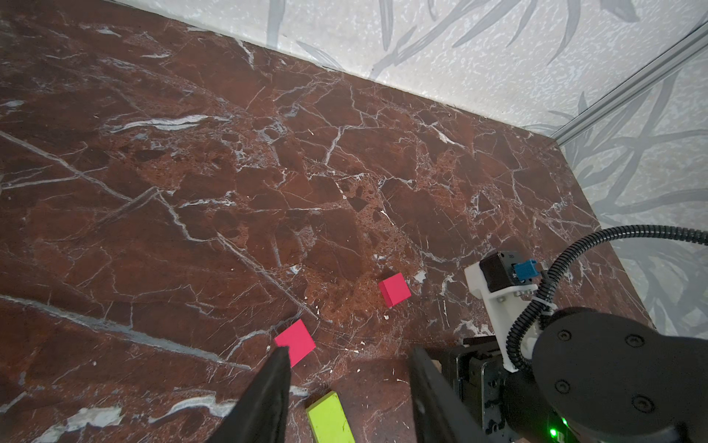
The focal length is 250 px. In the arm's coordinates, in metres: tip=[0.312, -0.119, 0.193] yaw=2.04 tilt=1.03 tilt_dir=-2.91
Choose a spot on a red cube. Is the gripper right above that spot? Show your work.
Red cube: at (296, 337)
Where the gripper would land: (280, 369)
Error right in the picture ≈ 0.010 m
Error up in the picture ≈ 0.025 m
Picture right, in the arm's axes = (cos(yaw), sin(yaw)) = (cos(2.04), sin(2.04)) = (-0.452, 0.892)
Picture up, in the arm's axes = (-sin(yaw), cos(yaw)) = (-0.892, -0.452)
Move = error right · picture right + error up · picture up = 0.010 · (-0.452, 0.892) + 0.025 · (-0.892, -0.452) = (-0.027, -0.002) m
Goal = tip + move = (0.312, -0.119) + (-0.027, -0.002) = (0.285, -0.121) m
Distance to move = √((-0.027)² + (-0.002)²) = 0.027 m
Lined up (within 0.02 m)? 0.027 ≥ 0.02, so no
